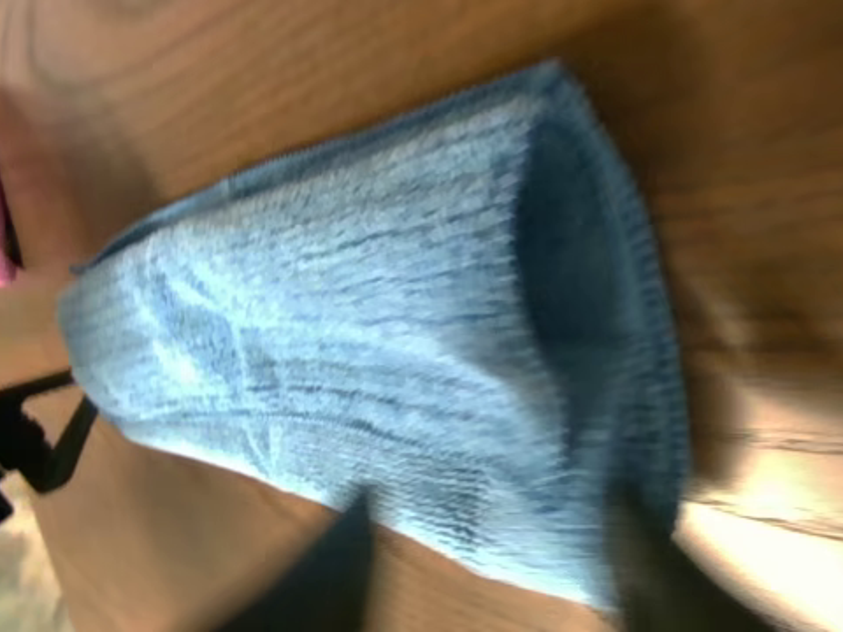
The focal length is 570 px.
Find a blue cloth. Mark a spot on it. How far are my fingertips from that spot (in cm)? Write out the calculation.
Where the fingertips would meet: at (483, 522), depth ≈ 9.5 cm
Blue cloth: at (378, 318), depth ≈ 13.4 cm
Ahead = object depth − fingertip depth = 13.4 − 9.5 = 3.9 cm
Right of the fingertips ≈ -2.5 cm
Down from the fingertips ≈ -3.4 cm
Total distance = √(ahead² + right² + down²) = √(3.9² + (-2.5)² + (-3.4)²) = 5.7 cm
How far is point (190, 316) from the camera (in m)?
0.198
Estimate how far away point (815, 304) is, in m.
0.094
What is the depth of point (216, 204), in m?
0.210
